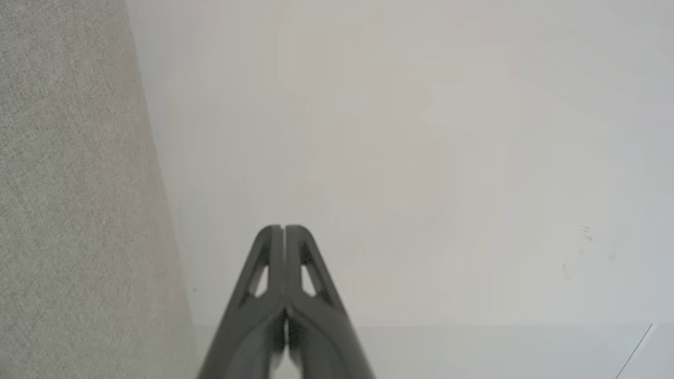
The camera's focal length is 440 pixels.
The photo places the surface at 8,235 at a depth of 19.1 centimetres.
The photo places the surface at 123,120 at a depth of 32.9 centimetres.
The photo places the surface at 113,313 at a depth of 30.7 centimetres.
The photo places the surface at 13,163 at a depth of 19.3 centimetres.
The photo places the surface at 11,361 at a depth of 19.6 centimetres.
The photo places the surface at 17,165 at a depth of 19.6 centimetres.
